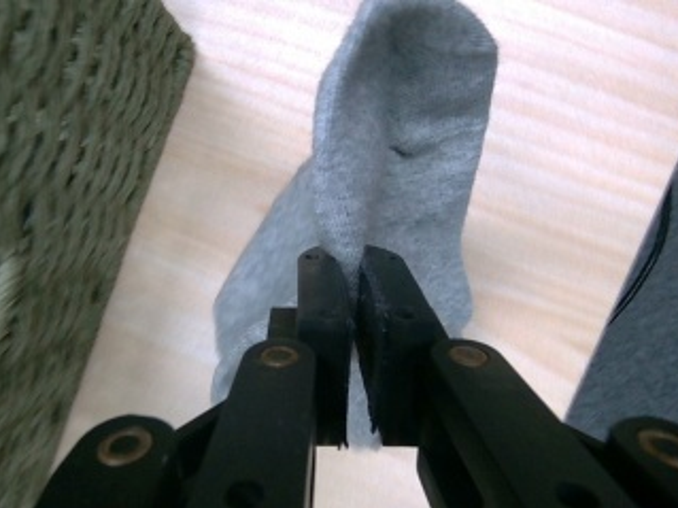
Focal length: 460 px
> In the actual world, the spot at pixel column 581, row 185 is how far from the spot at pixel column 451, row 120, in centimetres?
9.4cm
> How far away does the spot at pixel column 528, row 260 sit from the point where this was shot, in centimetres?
18.8cm
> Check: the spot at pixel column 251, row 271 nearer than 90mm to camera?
no
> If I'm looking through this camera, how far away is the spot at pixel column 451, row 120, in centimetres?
11.9cm
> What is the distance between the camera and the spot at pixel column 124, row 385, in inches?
7.6in
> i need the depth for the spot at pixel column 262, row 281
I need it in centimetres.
18.1cm
